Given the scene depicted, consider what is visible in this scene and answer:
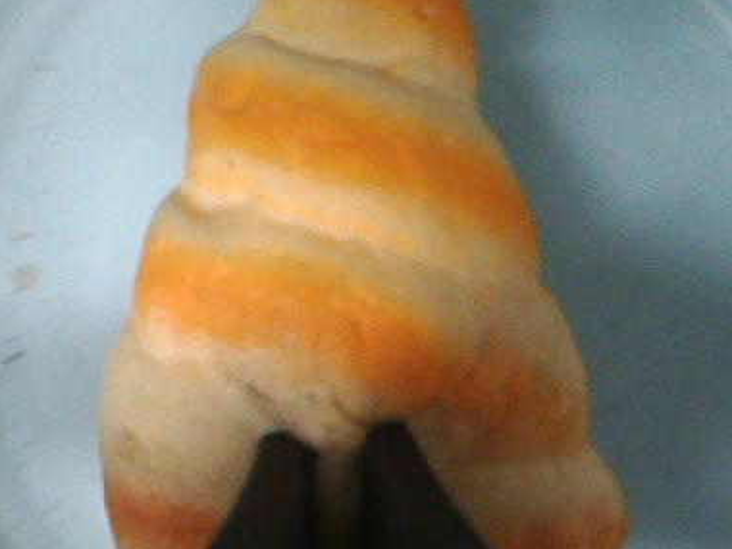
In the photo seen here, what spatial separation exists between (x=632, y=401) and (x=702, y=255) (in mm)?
31

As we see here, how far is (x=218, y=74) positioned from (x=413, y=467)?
5.5 cm

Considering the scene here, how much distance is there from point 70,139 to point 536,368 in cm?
9.7

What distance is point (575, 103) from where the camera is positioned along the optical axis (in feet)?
0.58

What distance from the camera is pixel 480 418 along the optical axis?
115 mm

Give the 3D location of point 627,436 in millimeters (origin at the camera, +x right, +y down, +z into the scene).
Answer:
(50, 31, 182)

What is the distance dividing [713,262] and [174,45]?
0.11 m

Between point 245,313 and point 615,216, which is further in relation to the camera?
point 615,216

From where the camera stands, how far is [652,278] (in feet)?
0.59

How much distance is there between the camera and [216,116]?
11.8 centimetres

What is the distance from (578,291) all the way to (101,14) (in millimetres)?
101

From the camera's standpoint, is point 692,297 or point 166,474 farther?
point 692,297

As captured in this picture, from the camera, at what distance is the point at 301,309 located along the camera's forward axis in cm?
10.7

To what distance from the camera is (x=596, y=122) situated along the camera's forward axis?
0.18m

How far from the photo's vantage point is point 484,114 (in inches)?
6.92

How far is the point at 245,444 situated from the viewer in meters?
0.11

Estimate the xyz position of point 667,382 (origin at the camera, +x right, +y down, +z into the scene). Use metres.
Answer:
(0.057, 0.020, 0.182)

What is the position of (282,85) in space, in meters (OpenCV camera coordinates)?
(-0.010, -0.024, 0.117)

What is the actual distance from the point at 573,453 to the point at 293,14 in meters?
0.07

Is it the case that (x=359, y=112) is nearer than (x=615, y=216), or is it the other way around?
(x=359, y=112)

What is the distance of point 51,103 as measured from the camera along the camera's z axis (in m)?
0.17
